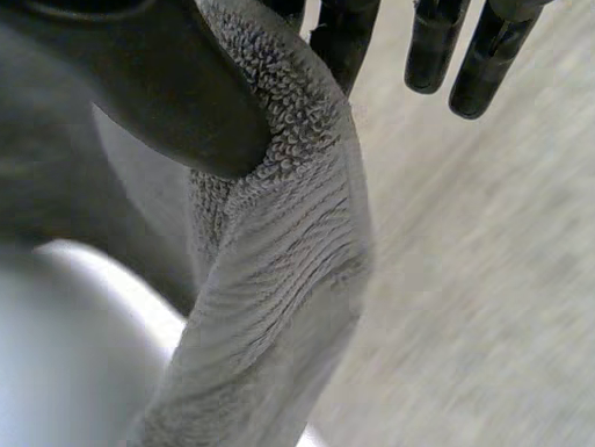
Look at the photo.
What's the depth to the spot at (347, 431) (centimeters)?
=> The camera is 63.4 cm from the spot at (347, 431).
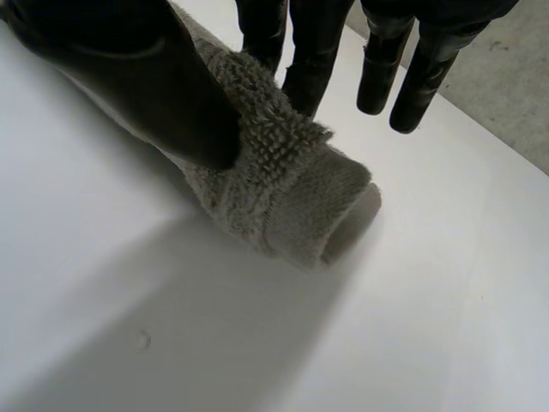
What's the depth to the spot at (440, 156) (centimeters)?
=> The camera is 43.9 cm from the spot at (440, 156).
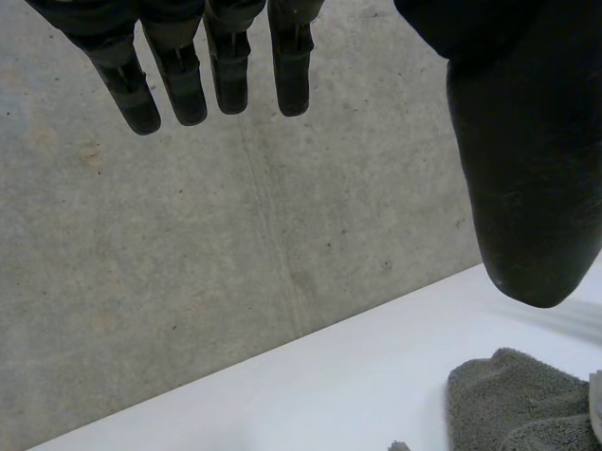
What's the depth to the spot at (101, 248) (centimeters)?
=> The camera is 58.1 cm from the spot at (101, 248).
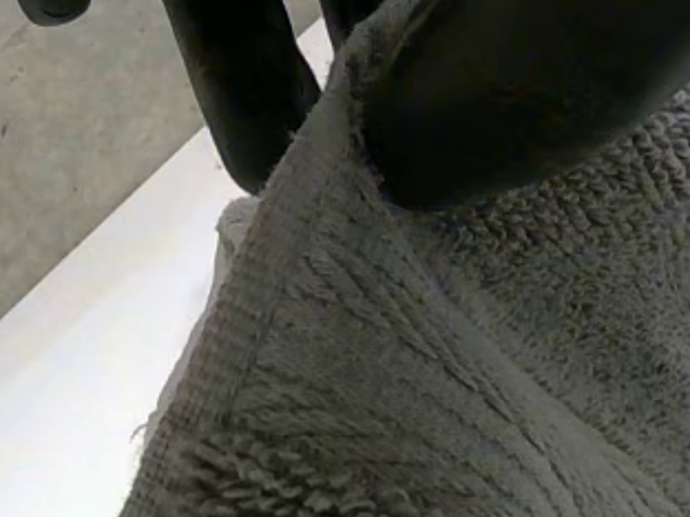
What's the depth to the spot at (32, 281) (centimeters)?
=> The camera is 65.1 cm from the spot at (32, 281).
